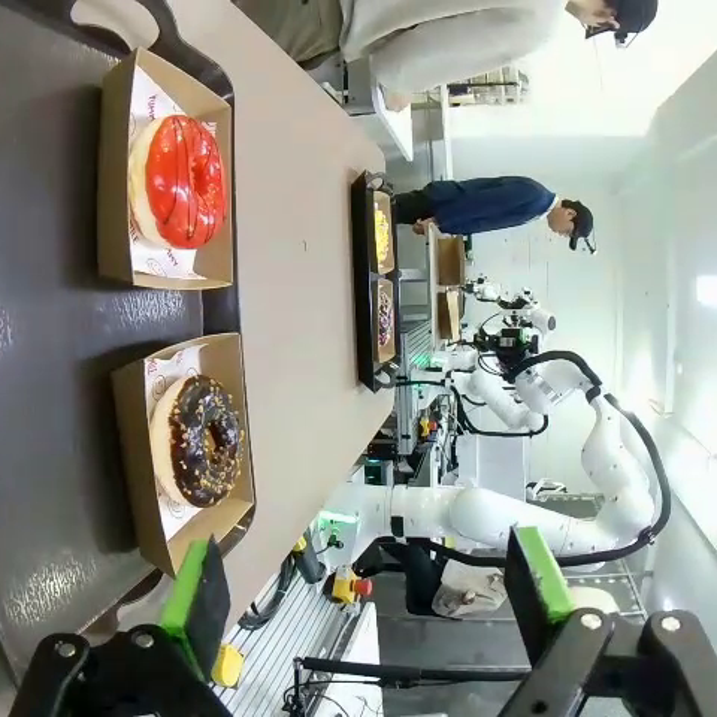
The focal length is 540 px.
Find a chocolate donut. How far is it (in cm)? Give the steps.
Pixel: (197, 436)
Endpoints: (197, 375), (197, 507)
Size in pixels = 507 - 375 = 132 px
Physical size ~ 9.2 cm
Depth = focal length * physical size / size in pixels = 540 * 9.2 / 132 = 37.6 cm
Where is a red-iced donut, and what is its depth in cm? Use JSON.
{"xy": [177, 185], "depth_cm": 31.8}
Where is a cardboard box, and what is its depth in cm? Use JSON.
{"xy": [200, 103], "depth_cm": 35.6}
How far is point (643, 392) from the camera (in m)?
4.409
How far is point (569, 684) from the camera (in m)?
0.079
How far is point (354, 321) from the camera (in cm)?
93.7
